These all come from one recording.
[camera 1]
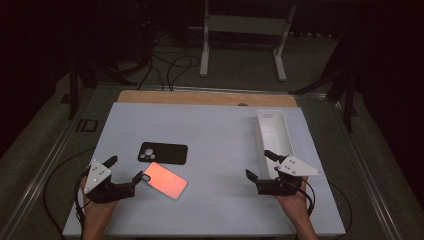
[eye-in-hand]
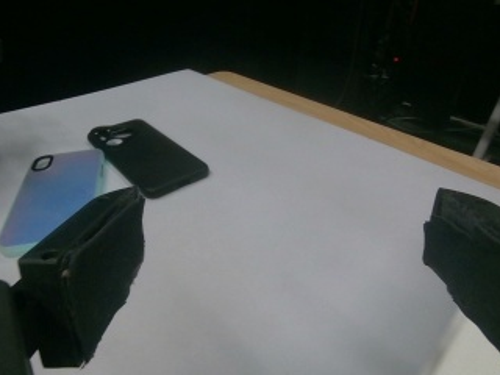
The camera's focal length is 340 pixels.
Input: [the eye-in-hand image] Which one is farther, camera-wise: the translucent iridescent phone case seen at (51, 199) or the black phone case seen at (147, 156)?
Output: black phone case
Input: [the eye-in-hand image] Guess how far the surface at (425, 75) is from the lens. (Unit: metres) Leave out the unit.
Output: 1.742
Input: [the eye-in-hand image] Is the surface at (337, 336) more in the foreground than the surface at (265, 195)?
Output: yes
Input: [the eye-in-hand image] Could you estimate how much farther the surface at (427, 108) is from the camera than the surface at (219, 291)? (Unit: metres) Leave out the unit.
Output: 1.492
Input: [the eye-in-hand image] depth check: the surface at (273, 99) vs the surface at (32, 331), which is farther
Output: surface at (273, 99)
